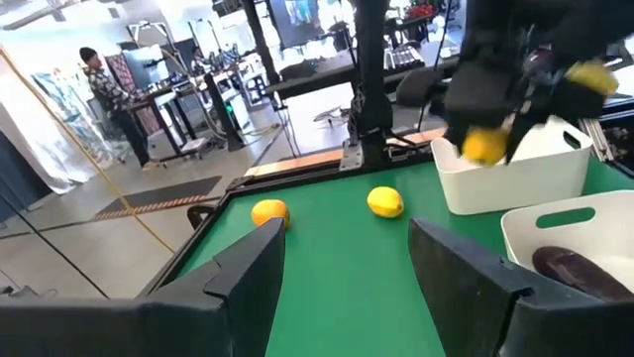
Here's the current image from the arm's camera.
**From the camera's view, the space between the dark purple eggplant and the yellow fruit near x=386, y=204 lies on which side of the dark purple eggplant, left or right?**
Left

**Which statement about distance from the camera is false: the yellow fruit near x=386, y=204 is nearer or the dark purple eggplant is nearer?**
The yellow fruit is nearer

**Were the dark purple eggplant moved across to the gripper's other side, would it appear right of the gripper in the image?**
No

**Suppose the photo is turned upside down. Does the yellow fruit near x=386, y=204 end up nearer the bottom than the dark purple eggplant?**
Yes

**Would a student be correct in claiming the camera is closer to the dark purple eggplant than to the yellow fruit near x=386, y=204?**
Yes

